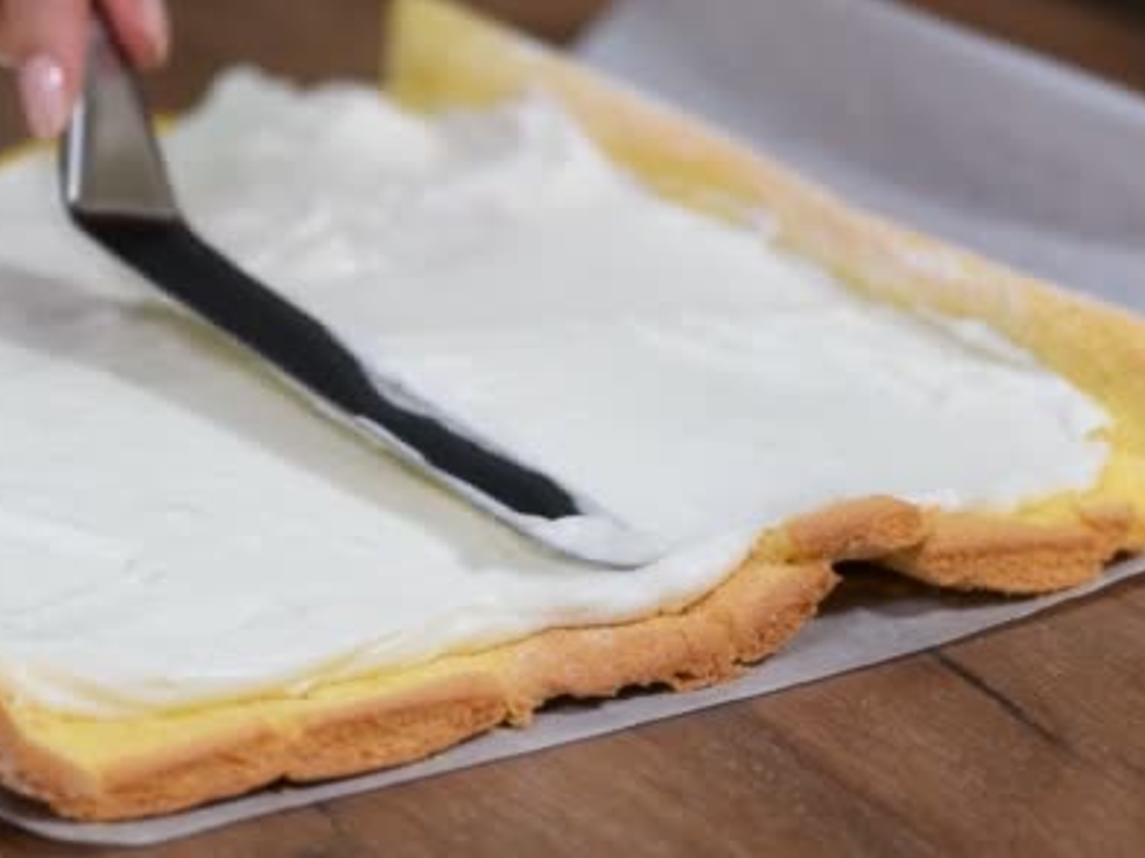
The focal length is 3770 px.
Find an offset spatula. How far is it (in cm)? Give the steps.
Location: (285, 329)
Endpoints: (68, 136), (642, 563)
Apparent size = sqrt((642 - 68)**2 + (563 - 136)**2) = 715 px
Physical size ~ 15.5 cm
Depth = focal length * physical size / apparent size = 3770 * 15.5 / 715 = 81.7 cm
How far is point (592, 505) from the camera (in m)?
0.764
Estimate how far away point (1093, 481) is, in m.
0.808
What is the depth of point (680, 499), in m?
0.779
